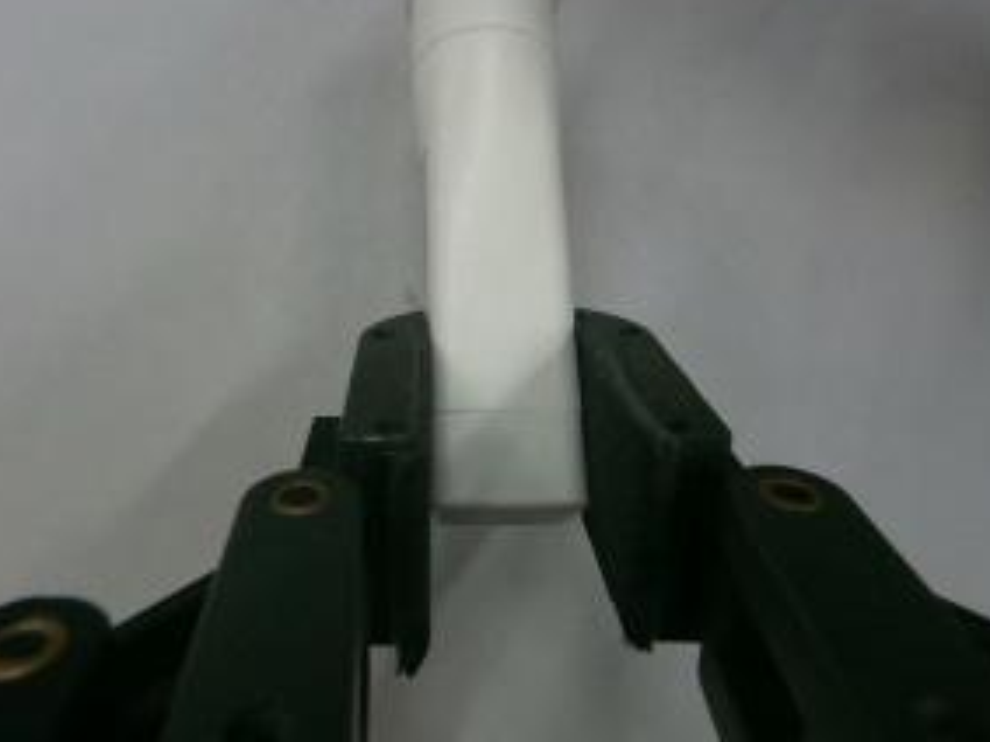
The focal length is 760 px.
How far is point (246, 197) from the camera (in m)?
0.148
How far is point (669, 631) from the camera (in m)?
0.073
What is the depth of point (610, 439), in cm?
8.1
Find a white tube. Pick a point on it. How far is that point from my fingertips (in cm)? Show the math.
Where the fingertips would meet: at (502, 372), depth ≈ 11.4 cm
White tube: at (495, 253), depth ≈ 9.3 cm
Ahead = object depth - fingertip depth = 9.3 - 11.4 = -2.1 cm
Right of the fingertips ≈ -0.3 cm
Down from the fingertips ≈ -1.6 cm
Straight-line distance = sqrt(ahead^2 + right^2 + down^2) = sqrt((-2.1)^2 + (-0.3)^2 + (-1.6)^2) = 2.7 cm
